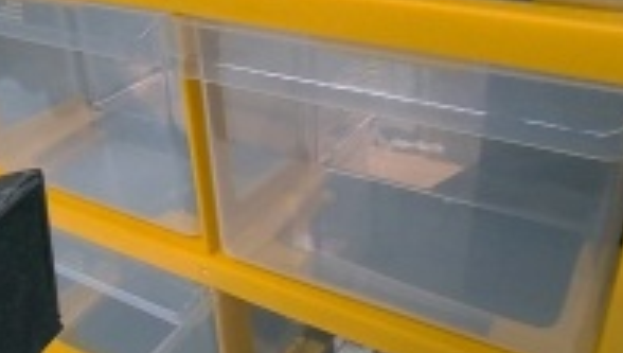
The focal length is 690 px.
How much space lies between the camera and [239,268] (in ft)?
0.73

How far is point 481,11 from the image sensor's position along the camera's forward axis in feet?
0.46

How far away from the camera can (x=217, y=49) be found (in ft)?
0.58

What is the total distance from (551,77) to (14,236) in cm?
10.3

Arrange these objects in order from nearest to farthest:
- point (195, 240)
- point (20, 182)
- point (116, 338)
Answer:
point (20, 182) → point (195, 240) → point (116, 338)

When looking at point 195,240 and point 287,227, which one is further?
point 195,240

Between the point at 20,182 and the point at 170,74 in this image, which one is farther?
the point at 170,74

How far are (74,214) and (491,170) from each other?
0.524ft

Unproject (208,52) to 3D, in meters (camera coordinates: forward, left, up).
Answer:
(0.178, 0.027, 0.032)

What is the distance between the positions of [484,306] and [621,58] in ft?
0.26

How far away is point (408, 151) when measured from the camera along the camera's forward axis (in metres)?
0.17

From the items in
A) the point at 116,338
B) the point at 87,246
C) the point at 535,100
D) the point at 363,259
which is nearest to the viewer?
the point at 535,100

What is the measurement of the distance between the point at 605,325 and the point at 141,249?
0.15m

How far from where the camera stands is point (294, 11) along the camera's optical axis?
16.2 cm

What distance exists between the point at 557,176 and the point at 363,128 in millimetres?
48

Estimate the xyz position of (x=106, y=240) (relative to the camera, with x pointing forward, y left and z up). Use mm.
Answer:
(250, 74, -23)

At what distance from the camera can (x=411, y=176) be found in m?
0.17

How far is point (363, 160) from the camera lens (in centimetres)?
18.1

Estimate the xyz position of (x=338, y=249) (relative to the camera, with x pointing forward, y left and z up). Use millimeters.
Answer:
(200, -8, -21)

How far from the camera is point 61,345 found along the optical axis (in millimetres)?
327

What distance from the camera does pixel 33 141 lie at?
0.26 metres

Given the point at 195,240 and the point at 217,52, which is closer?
the point at 217,52
